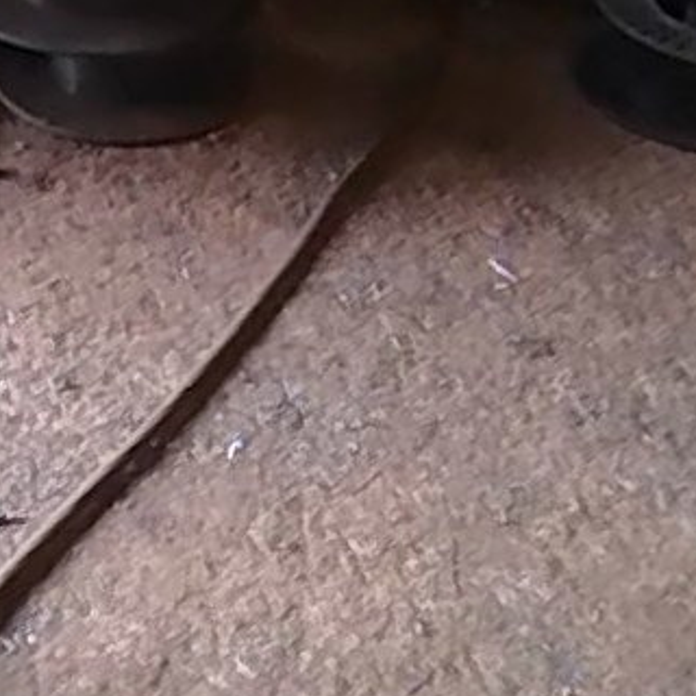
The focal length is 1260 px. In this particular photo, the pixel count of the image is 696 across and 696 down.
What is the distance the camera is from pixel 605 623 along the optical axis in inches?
32.43

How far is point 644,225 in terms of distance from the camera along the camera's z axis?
1162mm

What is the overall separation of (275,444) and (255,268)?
213mm

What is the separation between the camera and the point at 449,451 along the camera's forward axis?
93.7 cm

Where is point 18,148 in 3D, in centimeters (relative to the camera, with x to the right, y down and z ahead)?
(-30.9, -18.7, 117.9)

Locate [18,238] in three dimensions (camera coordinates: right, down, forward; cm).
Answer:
(-28.2, -9.4, 108.0)

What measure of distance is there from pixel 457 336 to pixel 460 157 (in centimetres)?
31.4

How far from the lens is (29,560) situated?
834 mm

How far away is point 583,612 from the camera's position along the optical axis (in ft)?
2.73

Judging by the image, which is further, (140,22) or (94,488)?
(140,22)

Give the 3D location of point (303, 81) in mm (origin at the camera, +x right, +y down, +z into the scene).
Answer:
(-49, -290, 1365)

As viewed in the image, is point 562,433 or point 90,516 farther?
point 562,433

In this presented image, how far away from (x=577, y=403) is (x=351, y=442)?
0.18 metres

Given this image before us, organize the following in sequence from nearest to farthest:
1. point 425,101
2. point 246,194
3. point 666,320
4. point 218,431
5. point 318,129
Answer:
point 218,431
point 666,320
point 246,194
point 318,129
point 425,101

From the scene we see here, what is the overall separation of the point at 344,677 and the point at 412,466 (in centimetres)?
18.5

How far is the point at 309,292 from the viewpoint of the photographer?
106.3 centimetres

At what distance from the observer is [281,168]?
1.21 metres

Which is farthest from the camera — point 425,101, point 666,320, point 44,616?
point 425,101

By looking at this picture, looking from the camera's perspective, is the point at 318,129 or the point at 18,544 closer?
the point at 18,544

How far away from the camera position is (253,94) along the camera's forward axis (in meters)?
1.27

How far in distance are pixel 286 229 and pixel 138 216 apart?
13.3 centimetres

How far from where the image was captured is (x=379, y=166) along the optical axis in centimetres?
124.7

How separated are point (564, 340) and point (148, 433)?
35.1 centimetres
